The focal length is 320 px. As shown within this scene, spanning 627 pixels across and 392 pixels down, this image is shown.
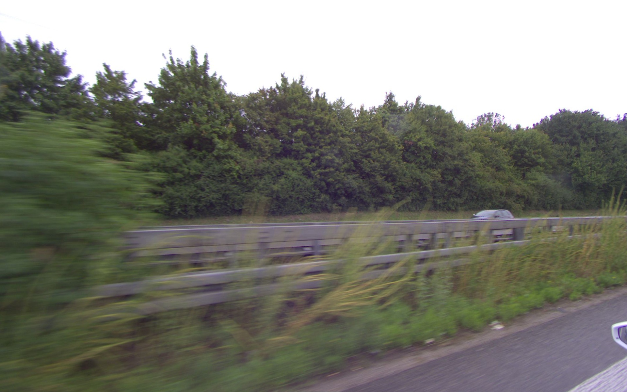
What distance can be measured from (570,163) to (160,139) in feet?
217

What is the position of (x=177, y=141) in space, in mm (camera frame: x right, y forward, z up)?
(-10729, 24874, 4231)

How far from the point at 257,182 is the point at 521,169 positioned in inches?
1854

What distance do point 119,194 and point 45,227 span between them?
81cm

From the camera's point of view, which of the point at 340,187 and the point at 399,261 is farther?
the point at 340,187

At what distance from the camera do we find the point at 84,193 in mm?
2854

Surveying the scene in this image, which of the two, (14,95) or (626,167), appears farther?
(626,167)

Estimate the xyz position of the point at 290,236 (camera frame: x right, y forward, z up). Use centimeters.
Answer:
(-30, 391, -45)

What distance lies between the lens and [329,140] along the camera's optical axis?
105ft

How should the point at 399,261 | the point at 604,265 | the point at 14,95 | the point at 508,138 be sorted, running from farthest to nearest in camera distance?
the point at 508,138
the point at 14,95
the point at 604,265
the point at 399,261

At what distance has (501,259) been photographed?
5498mm

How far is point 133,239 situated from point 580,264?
25.1 feet

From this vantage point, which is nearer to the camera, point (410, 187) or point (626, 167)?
point (410, 187)

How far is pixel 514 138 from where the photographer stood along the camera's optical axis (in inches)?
2152

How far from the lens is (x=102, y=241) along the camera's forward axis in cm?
282

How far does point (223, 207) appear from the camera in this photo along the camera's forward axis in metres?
26.4

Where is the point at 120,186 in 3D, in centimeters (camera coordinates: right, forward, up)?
(-192, 315, 11)

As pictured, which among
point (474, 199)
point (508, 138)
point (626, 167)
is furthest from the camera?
point (626, 167)

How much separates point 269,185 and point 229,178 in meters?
3.43

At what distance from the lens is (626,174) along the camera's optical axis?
6232 centimetres

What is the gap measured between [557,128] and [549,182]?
16672 mm

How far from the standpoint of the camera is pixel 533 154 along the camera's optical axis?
5272 cm

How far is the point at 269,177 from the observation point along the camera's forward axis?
92.4 ft
